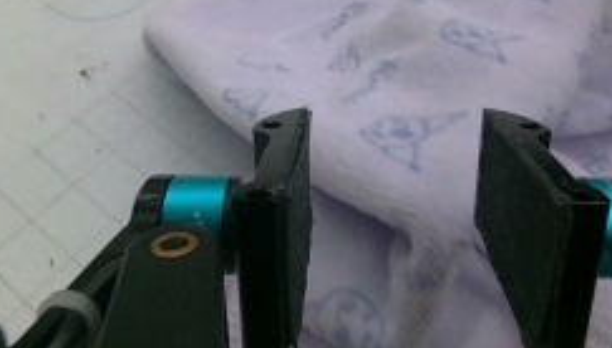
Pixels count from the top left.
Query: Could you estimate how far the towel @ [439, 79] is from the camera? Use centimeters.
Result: approximately 17.9 cm
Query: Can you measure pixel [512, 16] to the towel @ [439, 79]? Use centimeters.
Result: approximately 3.9 cm
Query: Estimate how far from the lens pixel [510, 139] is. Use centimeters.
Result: approximately 9.1 cm
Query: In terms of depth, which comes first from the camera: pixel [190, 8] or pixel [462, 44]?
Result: pixel [462, 44]
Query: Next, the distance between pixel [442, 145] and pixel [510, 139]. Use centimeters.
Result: approximately 7.6 cm
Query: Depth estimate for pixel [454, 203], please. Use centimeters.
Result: approximately 16.3 cm
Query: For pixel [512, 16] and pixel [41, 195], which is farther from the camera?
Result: pixel [41, 195]
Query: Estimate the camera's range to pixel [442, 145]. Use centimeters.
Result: approximately 16.7 cm
